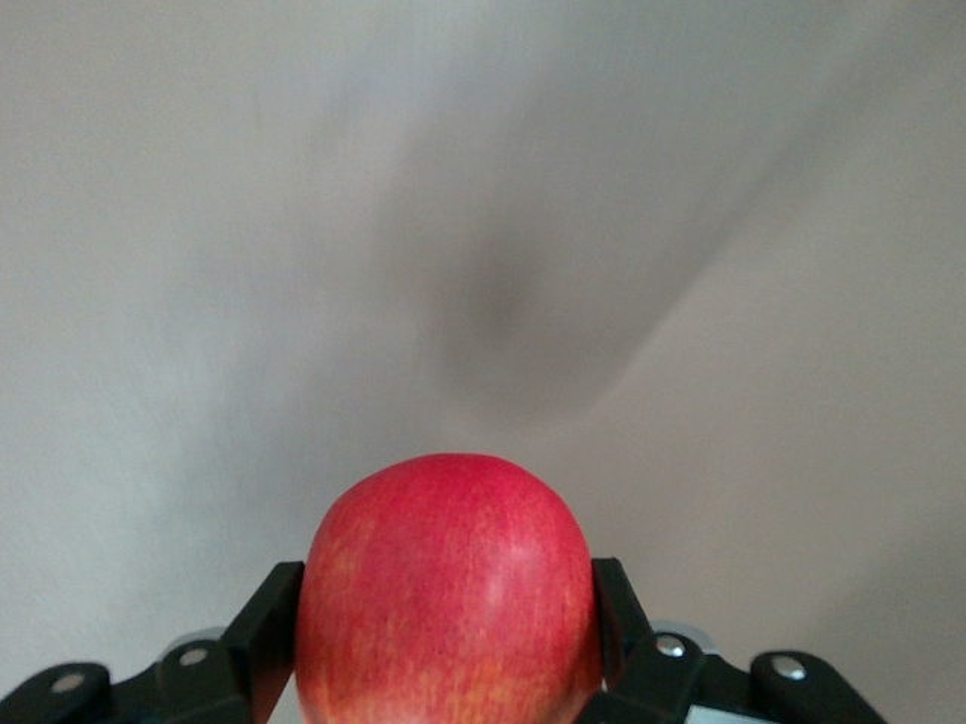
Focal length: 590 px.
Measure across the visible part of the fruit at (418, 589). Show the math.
Physical size ≈ 6.7 cm
Endpoints: (302, 589), (592, 589)
Apparent size = 592 − 302 = 290 px
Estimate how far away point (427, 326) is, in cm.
22.5
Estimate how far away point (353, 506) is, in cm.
14.0
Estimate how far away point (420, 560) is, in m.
0.123
